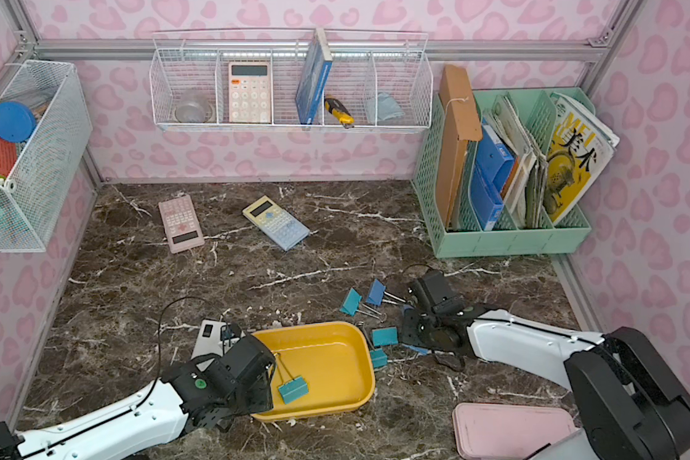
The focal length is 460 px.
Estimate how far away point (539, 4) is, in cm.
92.1
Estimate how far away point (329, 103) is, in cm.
99.2
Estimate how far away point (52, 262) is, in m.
1.08
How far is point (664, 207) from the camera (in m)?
0.86
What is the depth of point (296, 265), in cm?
106.2
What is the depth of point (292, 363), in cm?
90.7
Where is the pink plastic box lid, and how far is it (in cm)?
(484, 431), 80.2 cm
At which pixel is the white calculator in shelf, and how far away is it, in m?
(248, 84), 0.955 m
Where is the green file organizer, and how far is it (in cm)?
(503, 172), 97.9 cm
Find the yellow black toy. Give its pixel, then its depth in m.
(333, 106), 0.976 m
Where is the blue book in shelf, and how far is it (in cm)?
(313, 82), 89.6 cm
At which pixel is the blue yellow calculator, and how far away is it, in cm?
(284, 228), 111.0 cm
